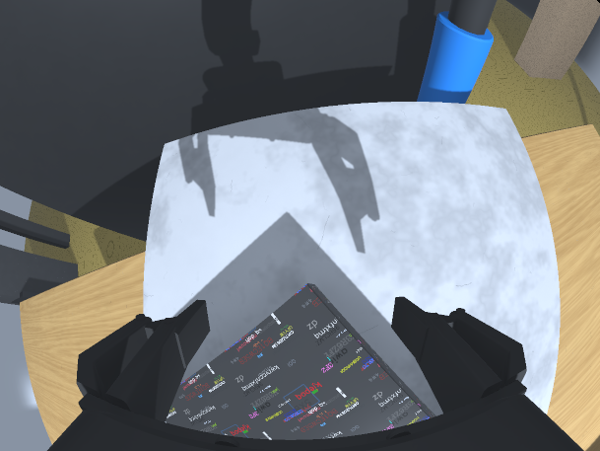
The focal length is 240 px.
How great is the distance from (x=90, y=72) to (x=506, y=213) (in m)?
0.569

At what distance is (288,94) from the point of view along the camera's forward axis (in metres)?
0.426

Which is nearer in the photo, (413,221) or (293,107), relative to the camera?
(413,221)

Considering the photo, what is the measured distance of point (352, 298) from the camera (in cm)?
15.2

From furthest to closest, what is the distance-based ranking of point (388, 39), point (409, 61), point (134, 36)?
point (409, 61) → point (388, 39) → point (134, 36)

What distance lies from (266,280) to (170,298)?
3.60 inches

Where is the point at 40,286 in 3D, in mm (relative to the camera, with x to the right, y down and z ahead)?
(-1967, 459, 954)

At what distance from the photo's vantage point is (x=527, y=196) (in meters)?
0.141

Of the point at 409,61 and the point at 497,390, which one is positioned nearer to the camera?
the point at 497,390

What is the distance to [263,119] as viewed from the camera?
208 millimetres

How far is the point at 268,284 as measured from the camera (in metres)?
0.166

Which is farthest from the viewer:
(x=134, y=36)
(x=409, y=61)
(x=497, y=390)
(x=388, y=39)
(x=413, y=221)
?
(x=409, y=61)

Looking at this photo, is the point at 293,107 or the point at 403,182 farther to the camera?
the point at 293,107

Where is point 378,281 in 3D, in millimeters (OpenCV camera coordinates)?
(54, 38, 152)

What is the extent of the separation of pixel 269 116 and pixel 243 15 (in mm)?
216

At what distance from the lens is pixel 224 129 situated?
0.215m

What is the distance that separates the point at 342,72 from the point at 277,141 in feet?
1.057

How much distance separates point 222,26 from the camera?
0.822ft

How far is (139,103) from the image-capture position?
323 millimetres

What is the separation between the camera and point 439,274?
0.474 ft

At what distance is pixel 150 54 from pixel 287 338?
0.420 metres

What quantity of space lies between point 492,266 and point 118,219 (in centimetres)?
94.6

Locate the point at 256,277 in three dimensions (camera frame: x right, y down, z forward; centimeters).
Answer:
(-3.2, 3.8, 16.9)
